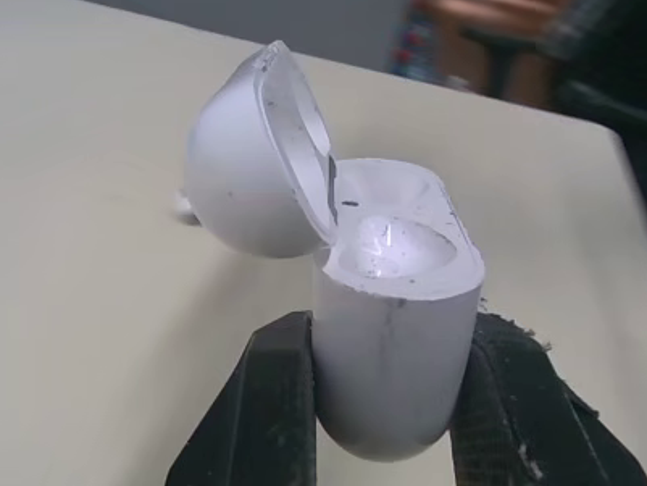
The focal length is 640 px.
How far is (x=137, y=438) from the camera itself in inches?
6.59

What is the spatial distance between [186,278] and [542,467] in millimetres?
190

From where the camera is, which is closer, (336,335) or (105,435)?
(336,335)

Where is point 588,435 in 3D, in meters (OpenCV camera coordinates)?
(0.028, 0.020, 0.065)

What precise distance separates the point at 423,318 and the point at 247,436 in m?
0.023

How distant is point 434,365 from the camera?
0.074 metres

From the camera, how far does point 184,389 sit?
0.186 m

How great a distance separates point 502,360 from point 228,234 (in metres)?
0.036

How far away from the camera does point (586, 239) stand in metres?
0.325

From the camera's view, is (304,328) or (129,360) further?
(129,360)

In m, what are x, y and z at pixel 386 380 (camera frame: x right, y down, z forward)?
(0.007, 0.016, 0.074)

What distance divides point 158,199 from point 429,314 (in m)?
0.233

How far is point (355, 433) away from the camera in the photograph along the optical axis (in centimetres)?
7.9

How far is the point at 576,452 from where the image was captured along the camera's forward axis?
0.205ft

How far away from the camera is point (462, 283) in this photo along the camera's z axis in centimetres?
7.2

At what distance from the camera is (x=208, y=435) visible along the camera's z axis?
6.6 cm

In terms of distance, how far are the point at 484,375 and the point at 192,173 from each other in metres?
0.041

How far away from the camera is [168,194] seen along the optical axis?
290 millimetres

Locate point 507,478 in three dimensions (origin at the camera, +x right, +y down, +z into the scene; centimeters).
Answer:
(1.9, 2.4, 6.4)
